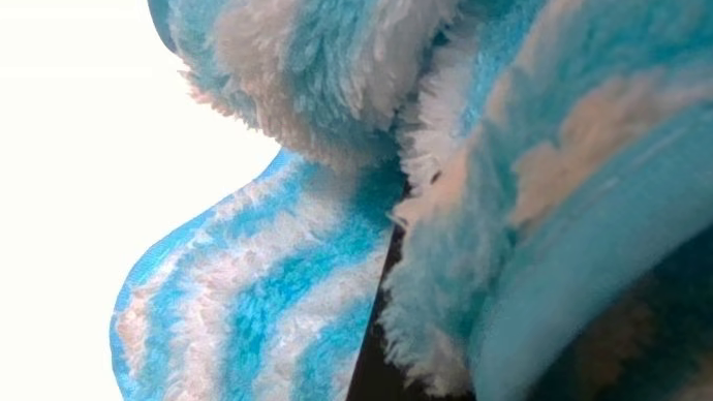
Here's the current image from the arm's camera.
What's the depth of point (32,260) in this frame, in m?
0.42 m
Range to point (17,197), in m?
0.44 m
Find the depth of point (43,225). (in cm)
43 cm
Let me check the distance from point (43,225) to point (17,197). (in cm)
3 cm
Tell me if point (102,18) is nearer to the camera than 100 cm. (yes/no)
yes
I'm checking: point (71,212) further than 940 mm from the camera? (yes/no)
no
